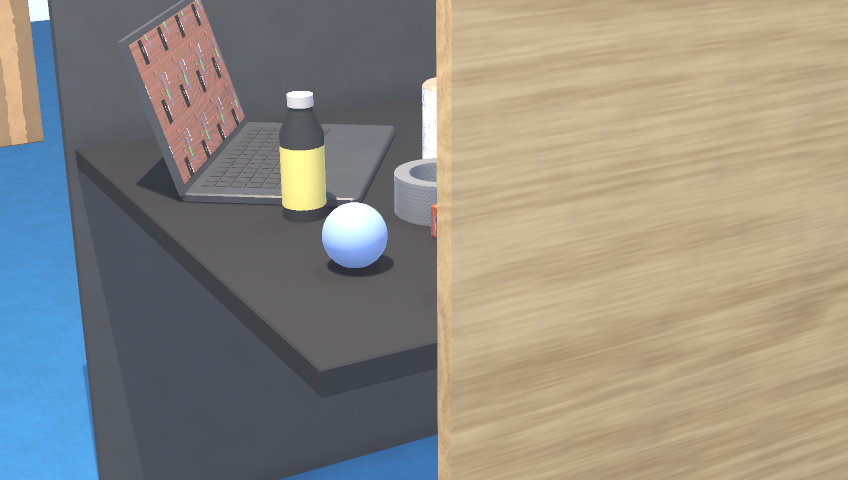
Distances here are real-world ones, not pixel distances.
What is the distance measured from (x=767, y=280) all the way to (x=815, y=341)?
92 mm

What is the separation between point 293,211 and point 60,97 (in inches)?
18.21

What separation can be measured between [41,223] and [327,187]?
1898mm

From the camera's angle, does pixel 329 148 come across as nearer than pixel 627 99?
No

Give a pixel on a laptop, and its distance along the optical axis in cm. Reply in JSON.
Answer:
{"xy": [219, 123], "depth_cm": 178.3}

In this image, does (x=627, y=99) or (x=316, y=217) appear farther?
(x=316, y=217)

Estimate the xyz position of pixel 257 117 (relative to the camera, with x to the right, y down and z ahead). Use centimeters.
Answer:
(-24.4, -18.0, 195.1)

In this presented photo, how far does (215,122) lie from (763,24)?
0.947m

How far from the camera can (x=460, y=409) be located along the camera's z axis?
95.2 cm

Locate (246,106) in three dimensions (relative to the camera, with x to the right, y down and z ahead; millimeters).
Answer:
(-258, -194, 1937)

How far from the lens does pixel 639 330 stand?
40.00 inches

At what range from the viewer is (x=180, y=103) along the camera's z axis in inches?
65.55

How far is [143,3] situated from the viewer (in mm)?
1815

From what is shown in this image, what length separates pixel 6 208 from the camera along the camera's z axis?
343.2 centimetres

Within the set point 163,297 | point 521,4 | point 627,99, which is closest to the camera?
point 521,4

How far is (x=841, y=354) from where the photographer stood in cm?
114.4

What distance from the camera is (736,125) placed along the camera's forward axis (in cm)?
100.0

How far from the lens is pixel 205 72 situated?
1.782m
